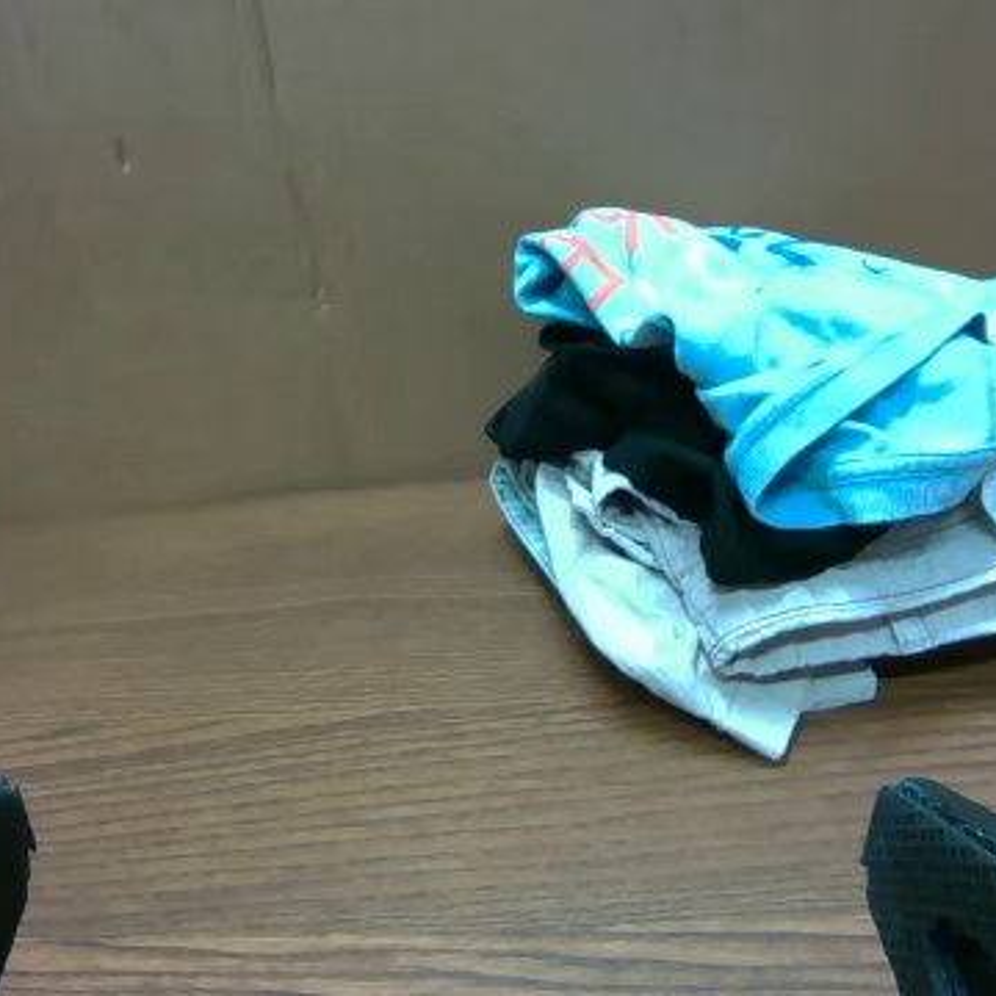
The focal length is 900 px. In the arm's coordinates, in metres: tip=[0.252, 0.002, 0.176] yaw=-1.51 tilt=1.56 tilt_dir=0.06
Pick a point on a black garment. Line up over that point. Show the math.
Black garment: at (610, 399)
Where the gripper would land: below the picture
Gap right in the picture: about 0.070 m
Gap up in the picture: about 0.339 m
Picture right, in the arm's axes = (cos(yaw), sin(yaw)) = (cos(-1.51), sin(-1.51)) = (0.061, -0.998)
Picture up, in the arm's axes = (-sin(yaw), cos(yaw)) = (0.998, 0.061)
Move = gap right * picture right + gap up * picture up = 0.070 * (0.061, -0.998) + 0.339 * (0.998, 0.061) = (0.343, -0.049) m
Goal = tip + move = (0.252, 0.002) + (0.343, -0.049) = (0.595, -0.047) m
Distance to move = sqrt(0.343^2 + (-0.049)^2) = 0.346 m
Already lined up (within 0.02 m)? 0.346 >= 0.02, so no
